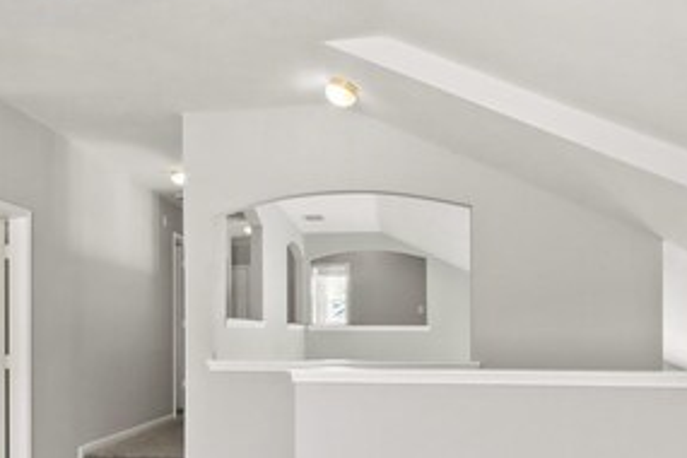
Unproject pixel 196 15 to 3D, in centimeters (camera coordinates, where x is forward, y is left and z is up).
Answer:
(328, 64, 90)

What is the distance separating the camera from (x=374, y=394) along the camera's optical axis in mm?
3617

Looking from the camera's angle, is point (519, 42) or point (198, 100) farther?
point (198, 100)

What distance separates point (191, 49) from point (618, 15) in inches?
75.4

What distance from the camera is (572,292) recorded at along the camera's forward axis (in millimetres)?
4687

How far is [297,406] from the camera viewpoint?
3619mm

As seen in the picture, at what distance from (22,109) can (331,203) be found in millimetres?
4245

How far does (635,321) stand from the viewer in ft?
15.2

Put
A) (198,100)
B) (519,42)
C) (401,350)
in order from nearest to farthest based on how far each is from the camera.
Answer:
(519,42) < (198,100) < (401,350)

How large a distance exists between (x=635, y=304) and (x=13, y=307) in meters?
3.73

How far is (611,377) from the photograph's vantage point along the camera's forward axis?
3.54 metres

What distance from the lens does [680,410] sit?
3.51 metres

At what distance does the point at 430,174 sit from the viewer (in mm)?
4770

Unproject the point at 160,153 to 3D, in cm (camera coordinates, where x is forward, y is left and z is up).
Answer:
(580, 142, 58)

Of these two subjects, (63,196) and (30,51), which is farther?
(63,196)

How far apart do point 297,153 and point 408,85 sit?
45.4 inches

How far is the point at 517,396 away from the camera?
141 inches

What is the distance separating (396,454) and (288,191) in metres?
1.87

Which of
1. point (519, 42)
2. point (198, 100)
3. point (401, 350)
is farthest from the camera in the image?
point (401, 350)

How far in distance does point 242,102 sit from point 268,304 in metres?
3.25

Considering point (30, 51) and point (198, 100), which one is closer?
point (30, 51)

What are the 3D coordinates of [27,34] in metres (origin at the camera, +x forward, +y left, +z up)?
(3.40, 1.45, 0.89)

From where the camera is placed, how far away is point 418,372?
3.65 m
